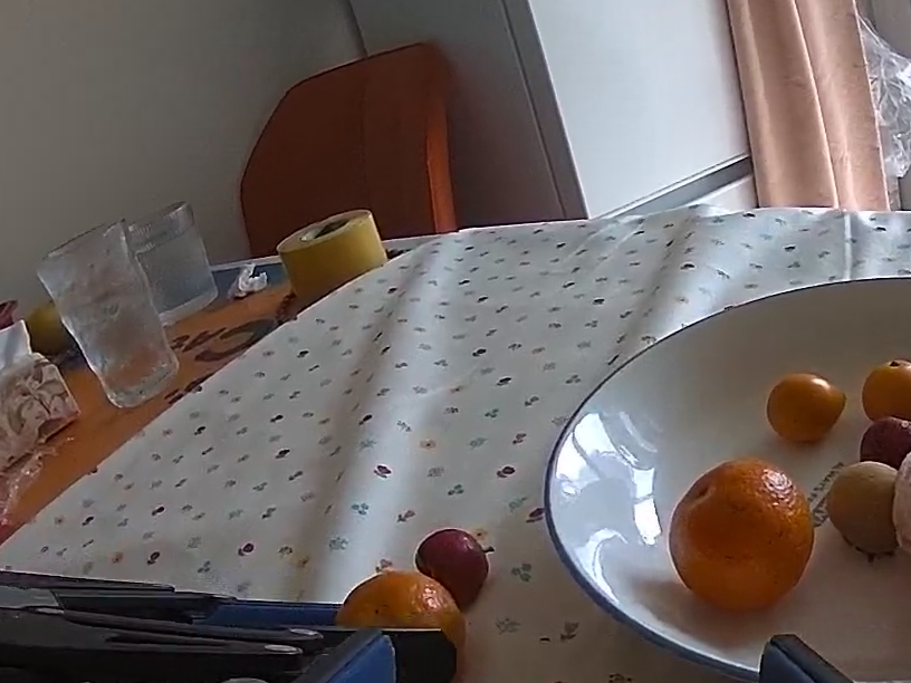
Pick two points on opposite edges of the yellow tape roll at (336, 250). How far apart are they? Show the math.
True size ~ 7.7 cm
Edges: (288, 274), (379, 233)
Apparent size = sqrt((379 - 288)**2 + (274 - 233)**2) = 100 px
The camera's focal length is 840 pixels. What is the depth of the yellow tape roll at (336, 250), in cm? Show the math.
Depth = focal length * true size / apparent size = 840 * 7.7 / 100 = 64.7 cm
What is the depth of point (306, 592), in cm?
29.7
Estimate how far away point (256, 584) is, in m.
0.315
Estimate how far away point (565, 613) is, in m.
0.263
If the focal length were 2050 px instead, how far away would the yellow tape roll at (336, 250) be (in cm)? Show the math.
Depth = focal length * true size / apparent size = 2050 * 7.7 / 100 = 157.8 cm
